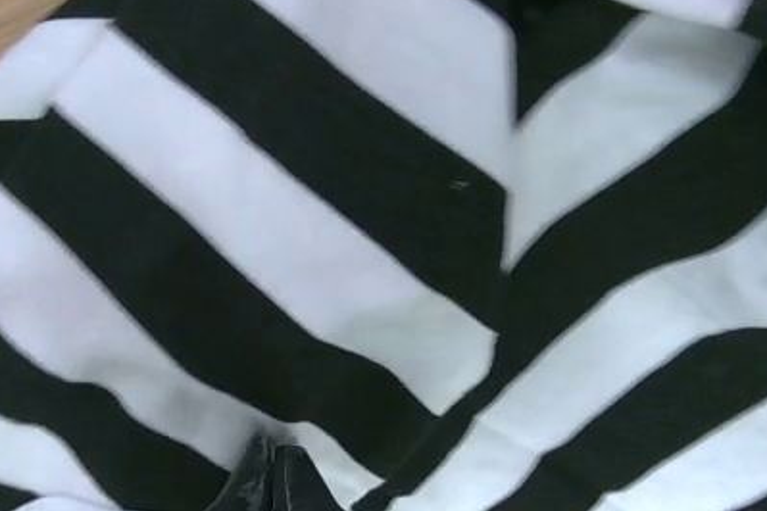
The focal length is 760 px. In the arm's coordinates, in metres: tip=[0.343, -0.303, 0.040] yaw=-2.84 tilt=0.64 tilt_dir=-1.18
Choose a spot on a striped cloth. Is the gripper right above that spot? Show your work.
Striped cloth: pixel (498, 200)
Going straight down, the gripper lands at: (280, 438)
Error right in the picture ≈ 0.042 m
Error up in the picture ≈ 0.050 m
Picture right, in the arm's axes = (cos(yaw), sin(yaw)) = (cos(-2.84), sin(-2.84)) = (-0.955, -0.297)
Picture up, in the arm's axes = (-sin(yaw), cos(yaw)) = (0.297, -0.955)
Move = error right × picture right + error up × picture up = 0.042 × (-0.955, -0.297) + 0.050 × (0.297, -0.955) = (-0.025, -0.060) m
Goal = tip + move = (0.343, -0.303) + (-0.025, -0.060) = (0.318, -0.363) m
Length of the move = √((-0.025)² + (-0.060)²) = 0.065 m
Lined up (within 0.02 m)? 0.065 ≥ 0.02, so no
